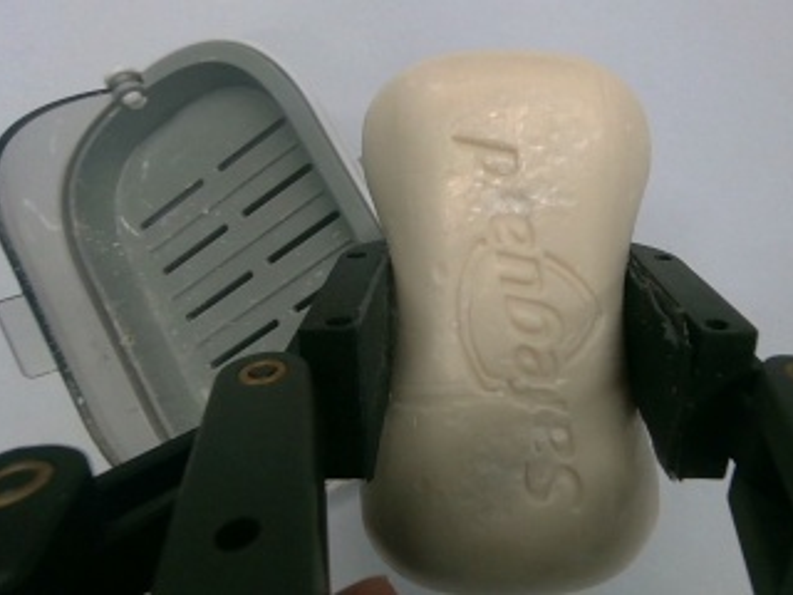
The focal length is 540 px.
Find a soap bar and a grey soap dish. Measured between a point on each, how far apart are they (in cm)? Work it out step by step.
Soap bar: at (509, 499), depth ≈ 7.9 cm
Grey soap dish: at (184, 214), depth ≈ 15.9 cm
Gap across the image ≈ 10.6 cm
Depth gap = 15.9 - 7.9 = 8.0 cm
Total distance = sqrt(gap across the image^2 + depth gap^2) = sqrt(10.6^2 + 8.0^2) = 13.3 cm
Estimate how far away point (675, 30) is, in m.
0.21
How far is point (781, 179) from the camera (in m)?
0.20
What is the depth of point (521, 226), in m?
0.08
